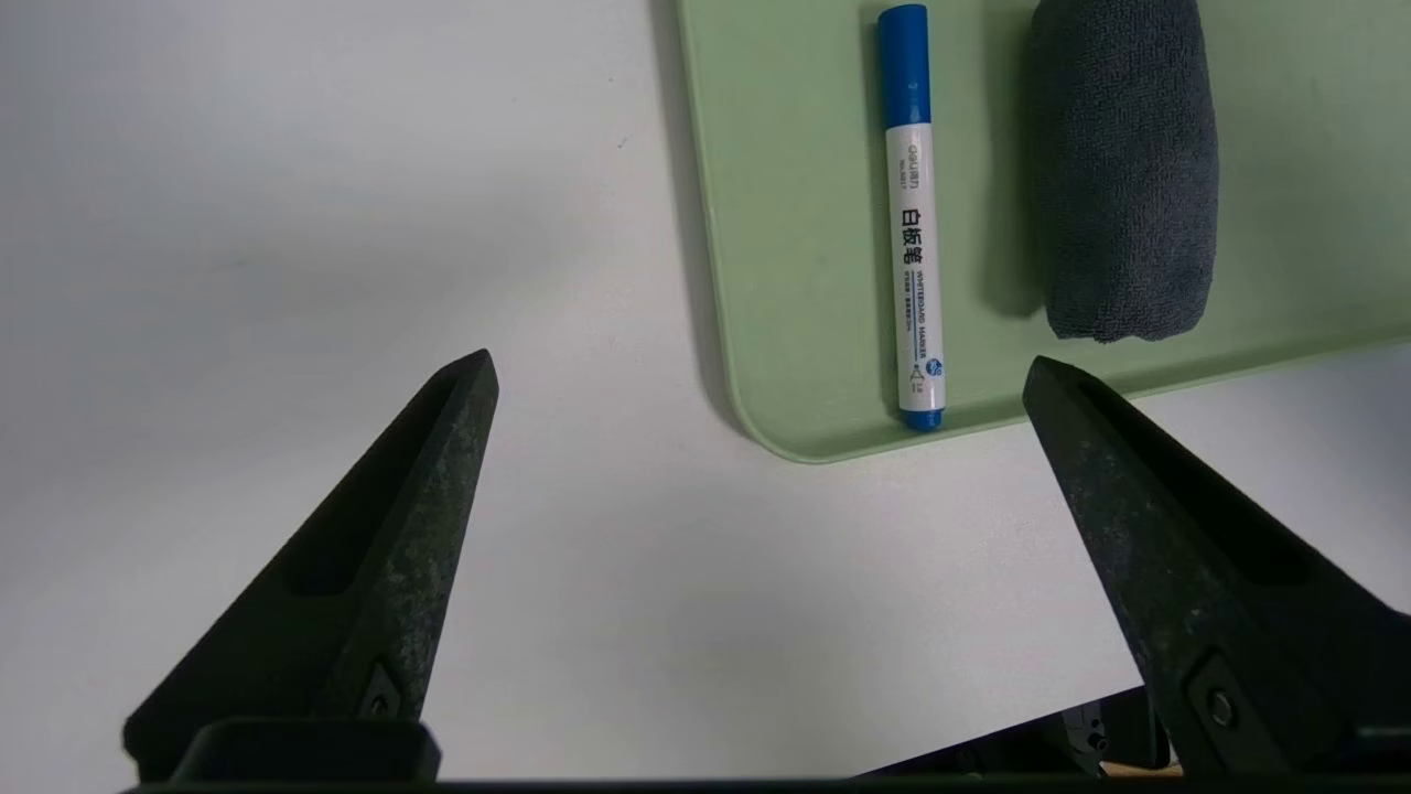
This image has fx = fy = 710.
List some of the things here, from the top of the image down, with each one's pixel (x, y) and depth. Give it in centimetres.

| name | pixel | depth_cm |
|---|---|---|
| blue whiteboard marker | [903, 35] | 23.4 |
| green tray | [1313, 97] | 29.4 |
| dark gray towel | [1119, 129] | 22.8 |

